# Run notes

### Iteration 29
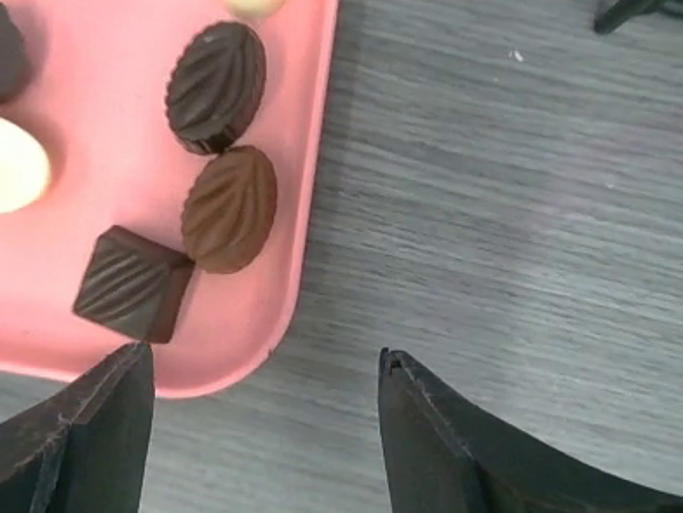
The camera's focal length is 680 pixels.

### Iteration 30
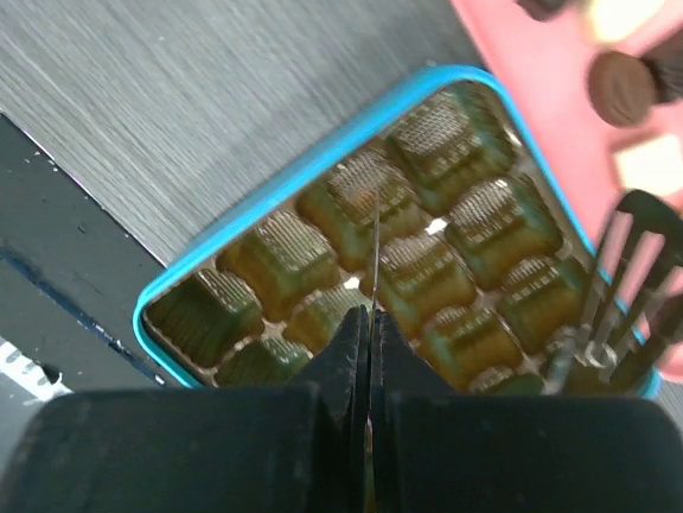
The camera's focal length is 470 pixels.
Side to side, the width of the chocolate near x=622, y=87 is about 3.5 centimeters.

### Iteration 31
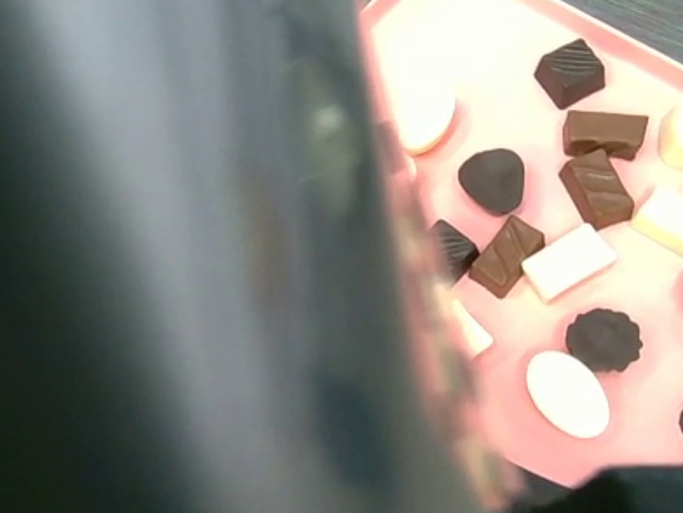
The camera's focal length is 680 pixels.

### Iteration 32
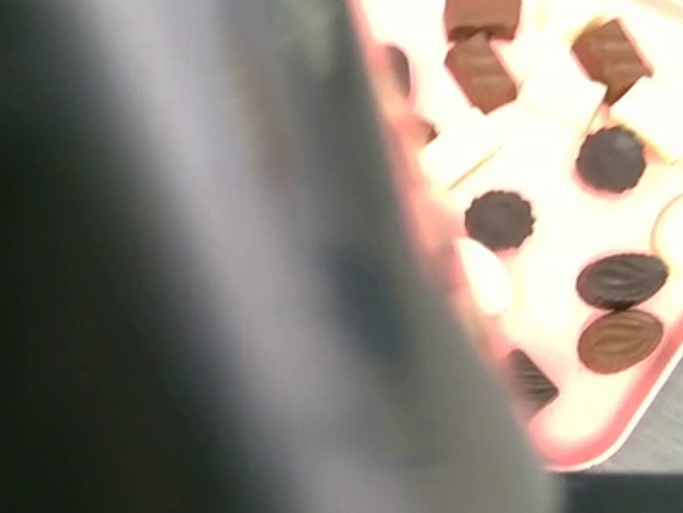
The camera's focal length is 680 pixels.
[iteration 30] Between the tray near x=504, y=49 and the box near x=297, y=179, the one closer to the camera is the box.
